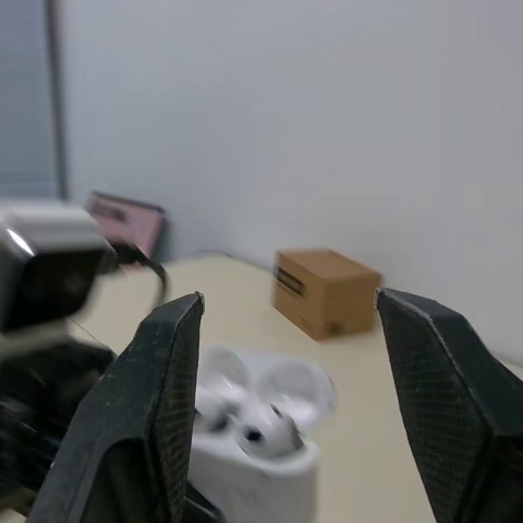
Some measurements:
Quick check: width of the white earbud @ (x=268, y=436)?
1.8 centimetres, roughly.
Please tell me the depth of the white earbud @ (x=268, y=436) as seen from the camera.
Somewhere near 12.5 centimetres.
